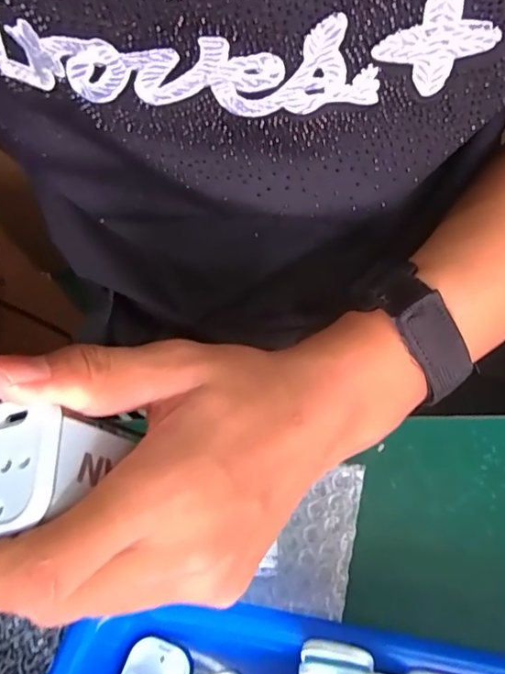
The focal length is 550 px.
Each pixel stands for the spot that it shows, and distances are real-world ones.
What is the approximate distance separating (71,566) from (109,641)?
0.136 m

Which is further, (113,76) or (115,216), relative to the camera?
(115,216)

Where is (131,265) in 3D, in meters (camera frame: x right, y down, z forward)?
(-0.073, -0.044, 0.342)

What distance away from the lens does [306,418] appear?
0.209 metres

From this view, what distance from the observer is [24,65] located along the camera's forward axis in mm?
216

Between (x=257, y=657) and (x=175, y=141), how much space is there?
23.0 cm

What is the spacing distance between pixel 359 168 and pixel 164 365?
0.121m

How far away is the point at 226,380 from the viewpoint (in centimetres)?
19.5

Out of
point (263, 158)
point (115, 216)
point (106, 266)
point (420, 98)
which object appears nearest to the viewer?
point (420, 98)

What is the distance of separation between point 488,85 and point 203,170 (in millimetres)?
122

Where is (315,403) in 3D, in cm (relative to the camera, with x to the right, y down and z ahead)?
(2.5, 2.6, 21.2)

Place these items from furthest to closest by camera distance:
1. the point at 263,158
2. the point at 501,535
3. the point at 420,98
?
the point at 501,535
the point at 263,158
the point at 420,98

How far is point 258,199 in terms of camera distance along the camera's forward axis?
10.15 inches

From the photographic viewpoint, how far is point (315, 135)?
0.716 feet

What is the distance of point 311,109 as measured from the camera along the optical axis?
0.662ft

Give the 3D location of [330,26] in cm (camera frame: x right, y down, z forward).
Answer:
(2.4, -9.6, 16.5)

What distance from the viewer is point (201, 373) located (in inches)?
7.55

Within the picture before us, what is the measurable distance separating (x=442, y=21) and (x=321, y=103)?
4.9 centimetres

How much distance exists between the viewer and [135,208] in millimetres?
302

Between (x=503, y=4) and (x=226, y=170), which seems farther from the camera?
(x=226, y=170)

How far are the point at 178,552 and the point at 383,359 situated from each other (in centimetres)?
10.7

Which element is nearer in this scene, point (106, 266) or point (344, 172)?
point (344, 172)

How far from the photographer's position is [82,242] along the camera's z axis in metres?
0.343
